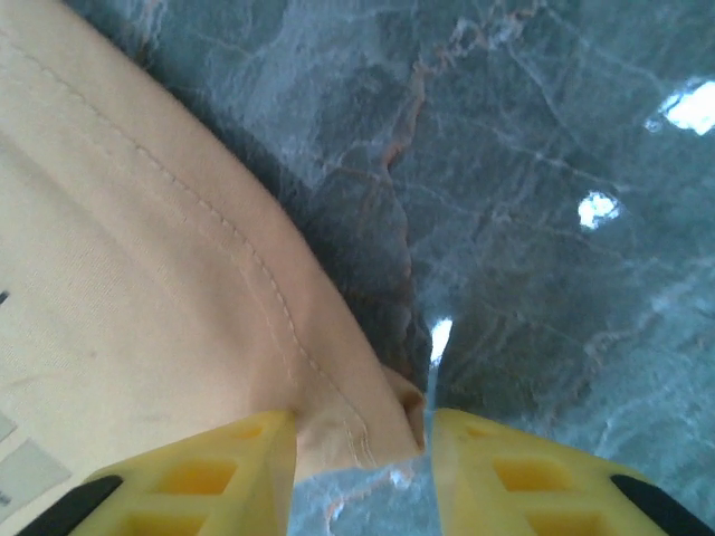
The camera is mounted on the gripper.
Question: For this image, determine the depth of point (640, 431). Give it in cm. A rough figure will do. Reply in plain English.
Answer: I'd say 9 cm.

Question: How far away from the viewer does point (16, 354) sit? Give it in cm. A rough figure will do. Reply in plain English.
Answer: It's roughly 11 cm from the lens.

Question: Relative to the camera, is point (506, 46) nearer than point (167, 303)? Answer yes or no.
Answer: yes

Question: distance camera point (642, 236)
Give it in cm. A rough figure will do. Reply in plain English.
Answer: 7 cm.

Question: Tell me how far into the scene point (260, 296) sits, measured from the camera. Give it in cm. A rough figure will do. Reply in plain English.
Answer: Roughly 9 cm from the viewpoint.

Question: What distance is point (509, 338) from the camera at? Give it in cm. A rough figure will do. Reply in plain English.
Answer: Roughly 9 cm.

